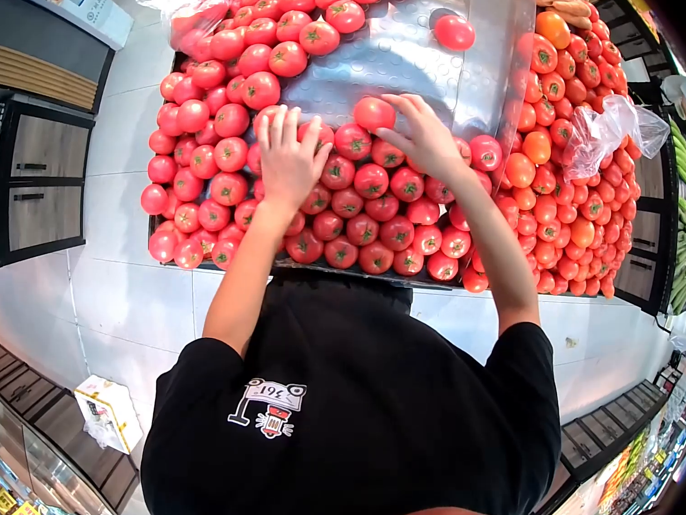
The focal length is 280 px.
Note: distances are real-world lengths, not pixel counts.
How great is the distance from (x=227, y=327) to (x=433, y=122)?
45.3cm

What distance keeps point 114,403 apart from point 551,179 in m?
2.534

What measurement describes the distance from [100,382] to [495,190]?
255.7 centimetres

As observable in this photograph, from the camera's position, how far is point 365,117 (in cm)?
42.8

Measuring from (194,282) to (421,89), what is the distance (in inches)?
57.67

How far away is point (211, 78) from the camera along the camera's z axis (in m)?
0.407

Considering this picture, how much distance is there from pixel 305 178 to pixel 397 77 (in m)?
0.256

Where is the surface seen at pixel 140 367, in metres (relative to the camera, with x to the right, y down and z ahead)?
(-1.376, 0.759, 1.436)

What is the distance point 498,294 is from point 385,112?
1.152ft

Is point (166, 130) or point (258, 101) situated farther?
point (166, 130)

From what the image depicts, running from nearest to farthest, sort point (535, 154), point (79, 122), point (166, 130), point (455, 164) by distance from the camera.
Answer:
point (455, 164), point (535, 154), point (166, 130), point (79, 122)

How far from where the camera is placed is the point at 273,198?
1.393ft

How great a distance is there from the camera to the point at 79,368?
1.413m

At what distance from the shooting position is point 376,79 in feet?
1.381

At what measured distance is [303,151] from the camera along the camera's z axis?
403 millimetres

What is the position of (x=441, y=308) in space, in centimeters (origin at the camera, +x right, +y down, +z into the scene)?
(61.3, 30.9, 162.7)

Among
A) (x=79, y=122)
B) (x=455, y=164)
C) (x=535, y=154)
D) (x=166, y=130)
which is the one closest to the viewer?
(x=455, y=164)

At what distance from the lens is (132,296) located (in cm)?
144.6

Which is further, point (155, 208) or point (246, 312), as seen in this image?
point (155, 208)

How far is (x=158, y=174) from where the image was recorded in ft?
1.584

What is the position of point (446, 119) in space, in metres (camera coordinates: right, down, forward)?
(0.207, -0.266, 0.468)

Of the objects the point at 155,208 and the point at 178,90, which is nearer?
the point at 178,90

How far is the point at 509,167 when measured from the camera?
439 millimetres
